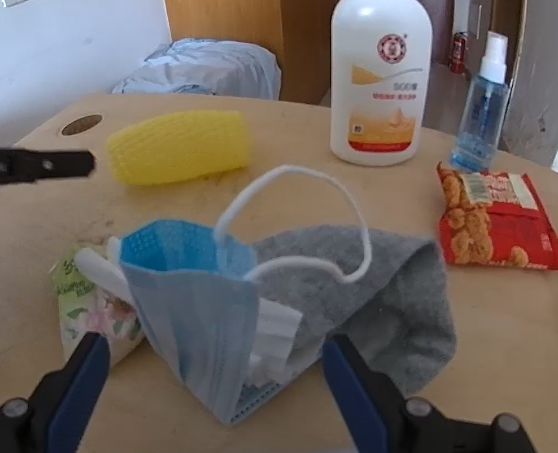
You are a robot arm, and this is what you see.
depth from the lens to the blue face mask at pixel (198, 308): 3.7 inches
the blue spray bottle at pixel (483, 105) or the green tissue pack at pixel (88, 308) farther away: the blue spray bottle
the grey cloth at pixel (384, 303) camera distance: 5.6 inches
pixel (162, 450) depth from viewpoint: 4.8 inches
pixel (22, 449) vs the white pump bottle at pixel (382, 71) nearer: pixel (22, 449)
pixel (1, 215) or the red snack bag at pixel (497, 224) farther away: pixel (1, 215)
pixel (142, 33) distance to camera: 51.3 inches
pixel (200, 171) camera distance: 10.4 inches
